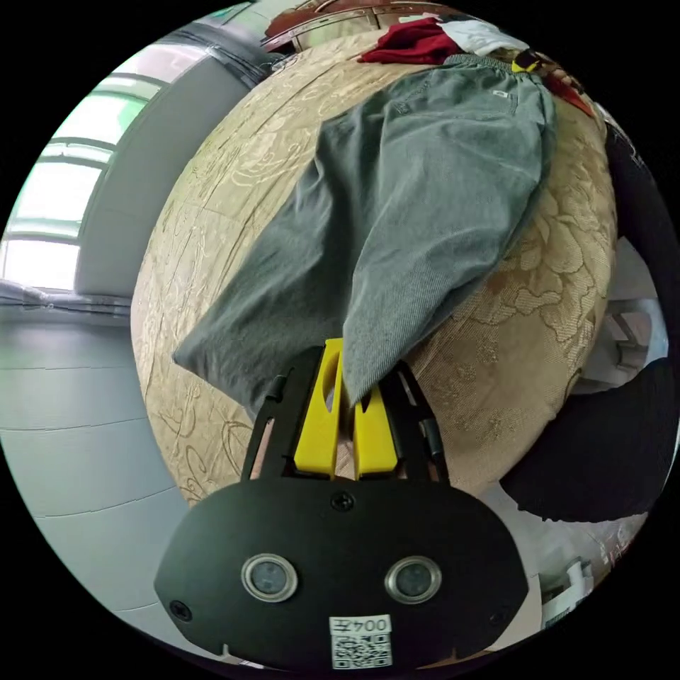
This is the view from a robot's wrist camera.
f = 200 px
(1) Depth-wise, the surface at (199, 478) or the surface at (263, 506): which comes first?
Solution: surface at (263, 506)
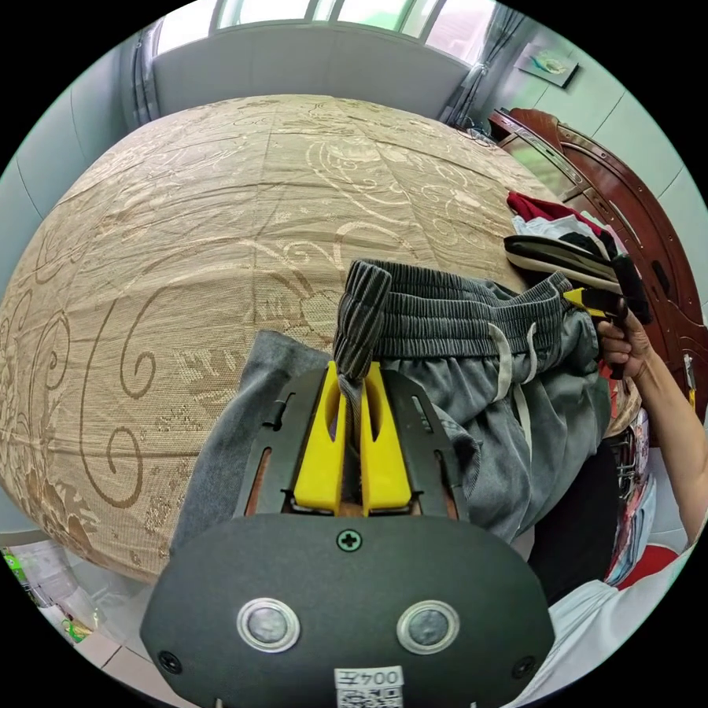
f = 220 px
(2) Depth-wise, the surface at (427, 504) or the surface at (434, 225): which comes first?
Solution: surface at (427, 504)
